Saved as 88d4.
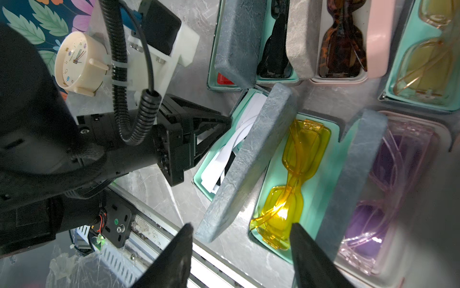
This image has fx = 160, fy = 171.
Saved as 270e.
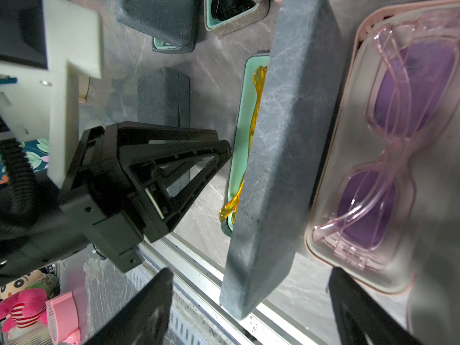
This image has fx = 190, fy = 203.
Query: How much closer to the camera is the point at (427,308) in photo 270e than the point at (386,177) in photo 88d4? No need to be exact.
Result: 56 millimeters
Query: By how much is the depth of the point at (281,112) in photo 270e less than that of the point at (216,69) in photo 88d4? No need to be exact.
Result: 100 millimeters
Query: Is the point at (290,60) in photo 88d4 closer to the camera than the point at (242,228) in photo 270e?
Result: No
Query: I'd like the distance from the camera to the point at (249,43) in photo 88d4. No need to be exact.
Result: 205 millimeters
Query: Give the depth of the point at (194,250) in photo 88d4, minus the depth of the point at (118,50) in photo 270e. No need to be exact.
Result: -92 millimeters
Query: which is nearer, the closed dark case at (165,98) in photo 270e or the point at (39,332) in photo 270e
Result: The closed dark case at (165,98) in photo 270e
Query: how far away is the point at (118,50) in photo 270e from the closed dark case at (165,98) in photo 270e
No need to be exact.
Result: 210 millimeters
